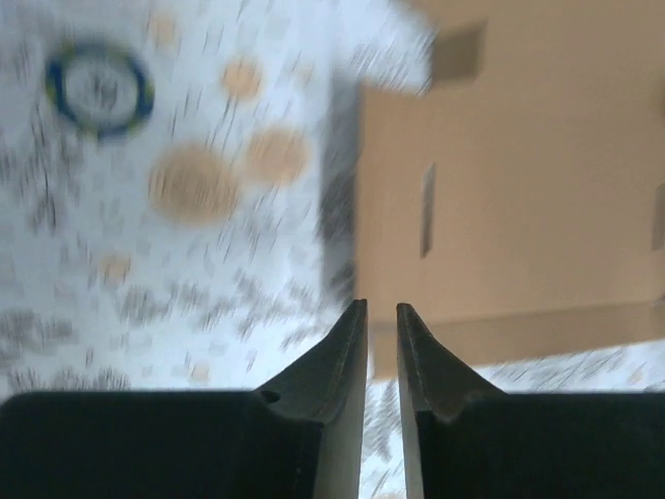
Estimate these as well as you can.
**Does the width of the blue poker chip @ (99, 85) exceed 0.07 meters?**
No.

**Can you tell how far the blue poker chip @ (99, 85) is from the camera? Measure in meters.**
0.190 meters.

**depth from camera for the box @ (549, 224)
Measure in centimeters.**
29.1 centimeters.

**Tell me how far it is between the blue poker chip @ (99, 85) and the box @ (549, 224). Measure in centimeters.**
25.5 centimeters.

